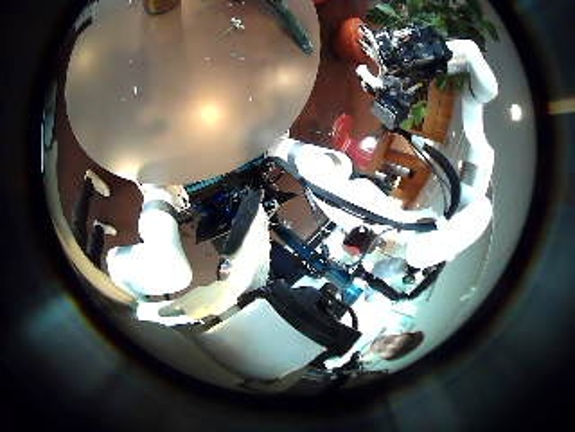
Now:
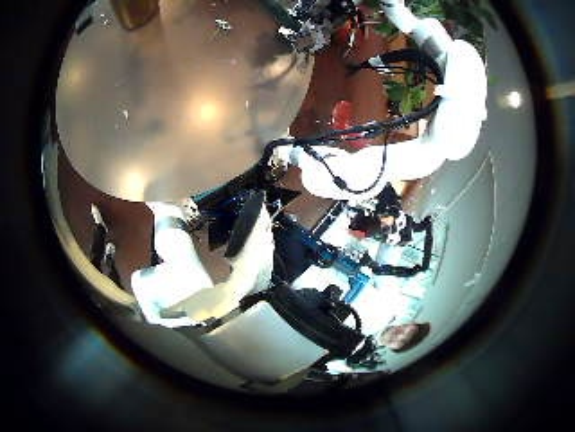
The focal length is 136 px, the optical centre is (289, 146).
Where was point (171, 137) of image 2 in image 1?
[174, 122]
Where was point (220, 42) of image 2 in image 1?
[232, 39]
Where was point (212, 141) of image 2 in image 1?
[214, 132]
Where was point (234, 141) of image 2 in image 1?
[235, 135]
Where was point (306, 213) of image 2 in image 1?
[302, 226]
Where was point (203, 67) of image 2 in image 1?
[214, 60]
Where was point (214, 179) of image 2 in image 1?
[211, 170]
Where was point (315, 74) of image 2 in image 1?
[319, 86]
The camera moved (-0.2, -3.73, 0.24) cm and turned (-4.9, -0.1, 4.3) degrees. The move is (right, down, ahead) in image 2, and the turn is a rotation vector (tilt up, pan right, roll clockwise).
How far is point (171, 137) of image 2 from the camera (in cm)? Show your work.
Same point in image 1: (174, 122)
Lens distortion: too large to triangulate
Depth ≈ 24.5 cm
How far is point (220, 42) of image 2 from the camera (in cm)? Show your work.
Same point in image 1: (232, 39)
Lens distortion: too large to triangulate
Depth ≈ 25.3 cm
